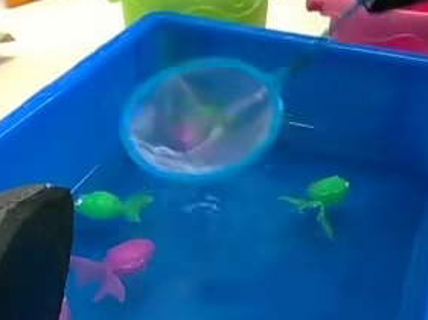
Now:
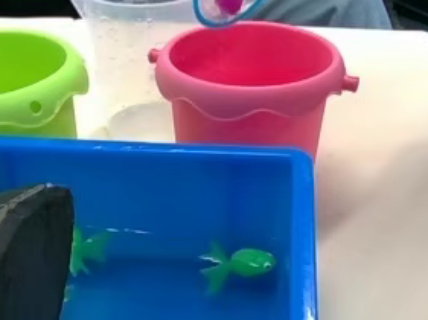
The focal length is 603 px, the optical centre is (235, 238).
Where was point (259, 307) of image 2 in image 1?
[411, 211]
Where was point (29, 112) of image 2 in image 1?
[232, 2]
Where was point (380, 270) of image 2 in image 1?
out of view
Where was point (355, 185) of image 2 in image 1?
out of view
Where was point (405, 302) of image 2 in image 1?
out of view
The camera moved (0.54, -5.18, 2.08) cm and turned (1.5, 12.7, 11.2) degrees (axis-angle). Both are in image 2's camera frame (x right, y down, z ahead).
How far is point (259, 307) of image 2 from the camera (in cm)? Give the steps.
Match in image 1: (411, 211)
Lens distortion: small
With the camera's turn undone = (411, 211) rotated by (-1.5, -12.7, -11.2) degrees = (267, 208)
Shift in y = 208 - 307 = -99 px
Pixels from centre = 208 - 238 = -30 px
Depth = (focal length * move down - pixels from centre * move ahead) / shift = (603 * (-5.18) - (-30) * 2.08) / (-99) = (-3123.54 - (-62.4)) / (-99) = -3061.14 / (-99) = 30.9 cm
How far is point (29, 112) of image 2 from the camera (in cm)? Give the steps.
Match in image 1: (232, 2)
Lens distortion: small
With the camera's turn undone = (232, 2) rotated by (-1.5, -12.7, -11.2) degrees = (51, 31)
Shift in y = 31 - 112 = -81 px
Pixels from centre = 31 - 238 = -207 px
Depth = (focal length * move down - pixels from centre * move ahead) / shift = (603 * (-5.18) - (-207) * 2.08) / (-81) = (-3123.54 - (-430.56)) / (-81) = -2692.98 / (-81) = 33.2 cm
